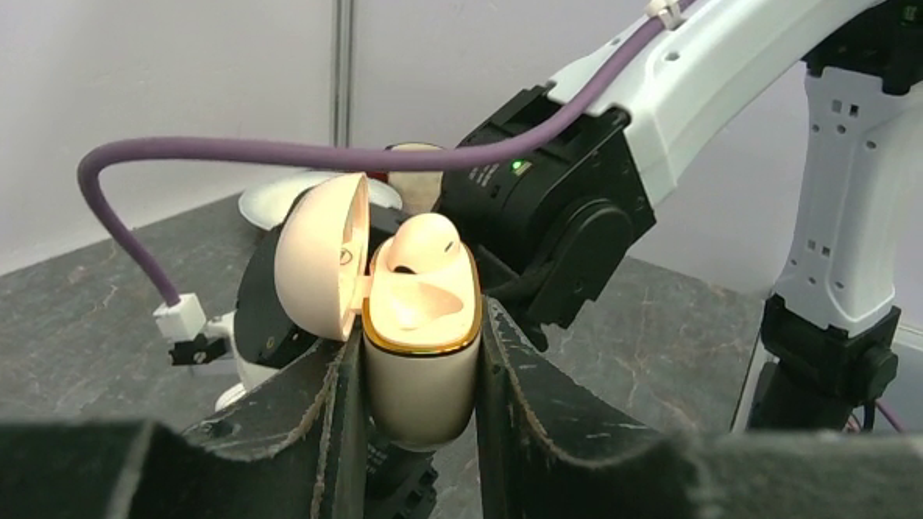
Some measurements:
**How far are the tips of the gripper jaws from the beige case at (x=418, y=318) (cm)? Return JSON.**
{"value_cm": 3.6}

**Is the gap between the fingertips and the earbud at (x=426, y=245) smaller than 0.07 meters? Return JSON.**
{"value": true}

